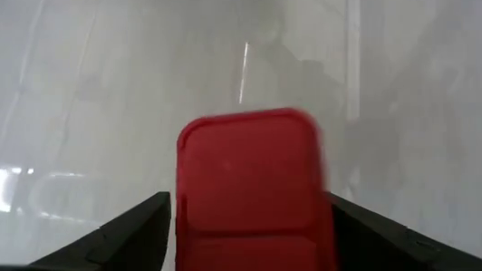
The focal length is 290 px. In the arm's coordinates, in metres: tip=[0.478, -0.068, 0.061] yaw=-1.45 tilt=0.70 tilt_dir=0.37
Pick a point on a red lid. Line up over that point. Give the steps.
Red lid: pixel (251, 195)
Going straight down, the gripper lands at: (244, 203)
Gap right in the image: about 0.005 m
Gap up in the image: about -0.002 m
Image right, in the arm's axes = (cos(yaw), sin(yaw)) = (cos(-1.45), sin(-1.45)) = (0.121, -0.993)
Image up, in the arm's axes = (-sin(yaw), cos(yaw)) = (0.993, 0.121)
Move = gap right * image right + gap up * image up = 0.005 * (0.121, -0.993) + (-0.002) * (0.993, 0.121) = (-0.001, -0.005) m
Target = tip + move = (0.478, -0.068) + (-0.001, -0.005) = (0.477, -0.073) m
Distance to move = sqrt((-0.001)^2 + (-0.005)^2) = 0.005 m
Lined up already (within 0.02 m)? 0.005 < 0.02, so yes
